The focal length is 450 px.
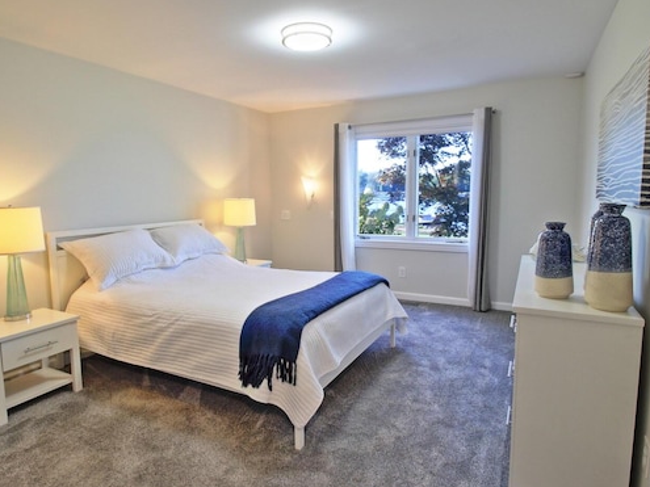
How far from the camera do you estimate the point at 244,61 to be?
3594 millimetres

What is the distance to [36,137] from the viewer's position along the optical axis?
313 centimetres

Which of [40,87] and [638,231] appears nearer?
[638,231]

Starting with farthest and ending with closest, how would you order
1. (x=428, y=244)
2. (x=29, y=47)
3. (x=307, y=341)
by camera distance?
(x=428, y=244) → (x=29, y=47) → (x=307, y=341)

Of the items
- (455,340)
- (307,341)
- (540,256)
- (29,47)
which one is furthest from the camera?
(455,340)

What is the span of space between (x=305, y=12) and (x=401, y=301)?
3.42 meters

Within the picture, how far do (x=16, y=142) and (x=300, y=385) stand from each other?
2.55 meters

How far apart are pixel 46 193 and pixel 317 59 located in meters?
2.30

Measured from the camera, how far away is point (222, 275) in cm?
369

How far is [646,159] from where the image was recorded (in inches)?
71.3

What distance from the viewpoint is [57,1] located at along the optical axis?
7.97 ft

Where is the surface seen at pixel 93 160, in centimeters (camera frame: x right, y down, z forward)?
(-187, -67, 356)

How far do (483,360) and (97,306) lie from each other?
113 inches

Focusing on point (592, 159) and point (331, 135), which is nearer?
point (592, 159)

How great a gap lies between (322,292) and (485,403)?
1.21m

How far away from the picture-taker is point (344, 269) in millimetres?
5463

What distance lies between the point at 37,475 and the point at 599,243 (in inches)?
104

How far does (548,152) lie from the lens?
4508mm

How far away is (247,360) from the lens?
8.07 feet

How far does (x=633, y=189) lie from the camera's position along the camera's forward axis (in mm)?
1978

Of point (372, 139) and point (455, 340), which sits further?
point (372, 139)

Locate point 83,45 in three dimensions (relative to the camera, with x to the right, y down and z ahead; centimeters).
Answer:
(-170, -140, 312)

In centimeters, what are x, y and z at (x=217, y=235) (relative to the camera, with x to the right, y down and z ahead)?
(-119, -8, 492)
